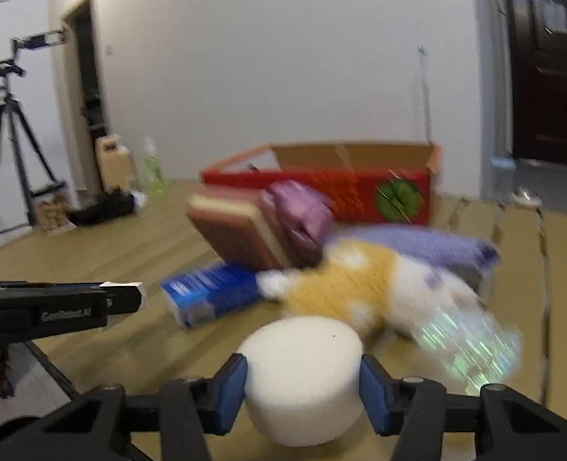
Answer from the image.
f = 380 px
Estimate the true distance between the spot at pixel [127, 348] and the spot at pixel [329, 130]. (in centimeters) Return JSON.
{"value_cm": 170}
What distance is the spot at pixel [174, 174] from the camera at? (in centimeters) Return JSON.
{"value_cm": 267}
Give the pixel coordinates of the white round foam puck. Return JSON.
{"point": [302, 358]}
